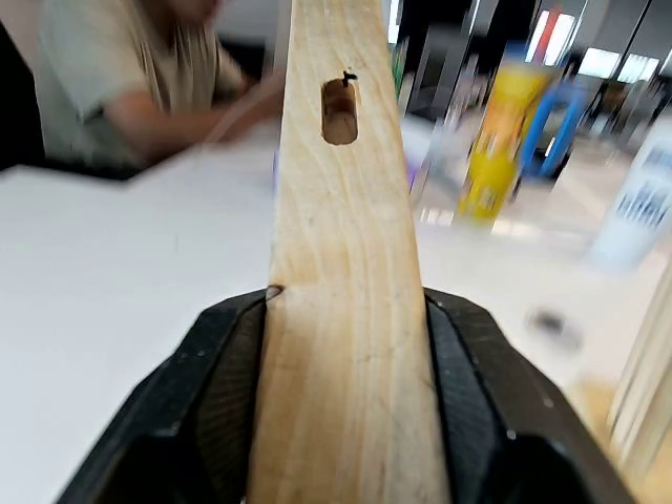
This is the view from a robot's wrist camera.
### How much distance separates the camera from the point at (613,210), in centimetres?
around 45.1 cm

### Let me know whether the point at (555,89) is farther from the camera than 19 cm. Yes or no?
yes

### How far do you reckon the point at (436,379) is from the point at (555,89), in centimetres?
around 47.9 cm

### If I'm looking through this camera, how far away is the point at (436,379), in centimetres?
around 7.2 cm

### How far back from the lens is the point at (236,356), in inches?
around 2.6 in

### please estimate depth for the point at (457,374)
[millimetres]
around 62 mm

